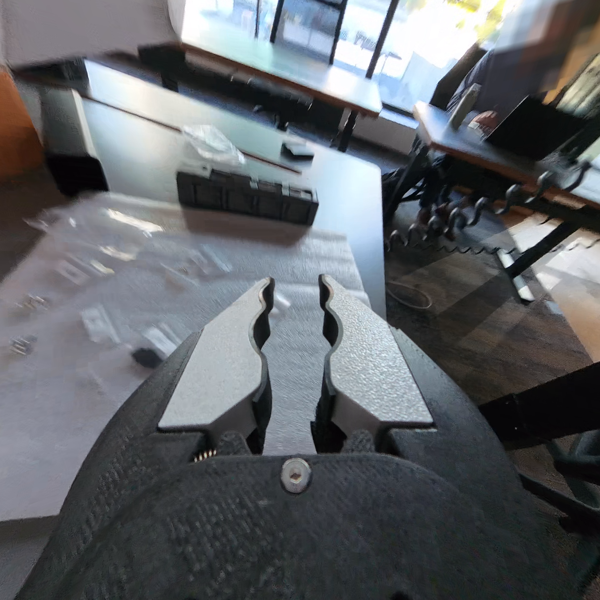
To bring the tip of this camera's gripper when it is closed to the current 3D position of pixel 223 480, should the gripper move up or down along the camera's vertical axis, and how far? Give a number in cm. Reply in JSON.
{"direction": "down", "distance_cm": 4.9}

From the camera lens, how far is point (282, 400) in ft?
0.611

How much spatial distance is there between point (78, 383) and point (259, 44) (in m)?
1.899

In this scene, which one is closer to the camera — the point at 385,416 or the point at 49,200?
the point at 385,416

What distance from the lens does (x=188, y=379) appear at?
7.5cm

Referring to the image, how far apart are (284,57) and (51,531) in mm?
1790

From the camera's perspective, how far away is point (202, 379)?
7.5 cm

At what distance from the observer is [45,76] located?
1.451 ft

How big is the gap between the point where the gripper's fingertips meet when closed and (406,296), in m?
1.393

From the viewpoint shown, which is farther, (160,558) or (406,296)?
(406,296)

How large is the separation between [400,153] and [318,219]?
323.9 centimetres

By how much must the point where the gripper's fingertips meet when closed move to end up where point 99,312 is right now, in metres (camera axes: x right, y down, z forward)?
(-0.153, 0.023, 0.041)

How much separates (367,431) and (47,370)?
205 mm

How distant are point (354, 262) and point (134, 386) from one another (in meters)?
0.258

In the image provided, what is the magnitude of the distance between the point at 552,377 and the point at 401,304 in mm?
835

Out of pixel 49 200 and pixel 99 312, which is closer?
pixel 99 312

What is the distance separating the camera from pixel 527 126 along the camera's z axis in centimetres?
116.7

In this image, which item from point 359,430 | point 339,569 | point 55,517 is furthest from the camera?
point 55,517

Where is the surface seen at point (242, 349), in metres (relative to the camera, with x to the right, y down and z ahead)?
(-0.020, 0.017, 0.086)

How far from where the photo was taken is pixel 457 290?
1559mm

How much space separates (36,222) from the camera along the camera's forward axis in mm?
226

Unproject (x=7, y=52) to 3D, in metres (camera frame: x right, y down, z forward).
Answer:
(-0.272, -0.231, 0.235)

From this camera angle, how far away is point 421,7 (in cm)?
227.9

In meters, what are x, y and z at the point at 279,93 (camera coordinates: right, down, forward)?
(-0.094, -0.930, 1.136)

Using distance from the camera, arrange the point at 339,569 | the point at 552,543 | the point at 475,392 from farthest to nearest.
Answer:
the point at 475,392 → the point at 552,543 → the point at 339,569

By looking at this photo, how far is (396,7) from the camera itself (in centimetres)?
228.6

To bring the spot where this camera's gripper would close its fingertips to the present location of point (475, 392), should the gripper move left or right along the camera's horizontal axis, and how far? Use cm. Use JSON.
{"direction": "right", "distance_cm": 77.5}
